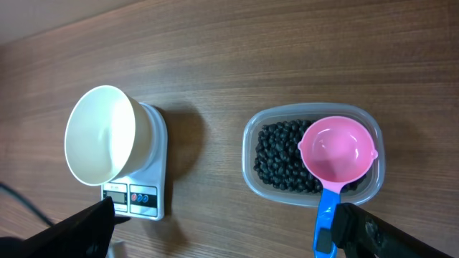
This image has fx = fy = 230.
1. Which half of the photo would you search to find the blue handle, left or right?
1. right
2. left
1
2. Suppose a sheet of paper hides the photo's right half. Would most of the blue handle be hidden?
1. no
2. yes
2
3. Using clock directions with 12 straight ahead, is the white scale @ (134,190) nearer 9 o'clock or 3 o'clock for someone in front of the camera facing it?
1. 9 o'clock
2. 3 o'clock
2
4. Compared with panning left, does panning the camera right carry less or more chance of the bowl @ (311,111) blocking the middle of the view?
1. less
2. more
2
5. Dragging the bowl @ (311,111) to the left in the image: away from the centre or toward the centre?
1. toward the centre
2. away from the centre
1
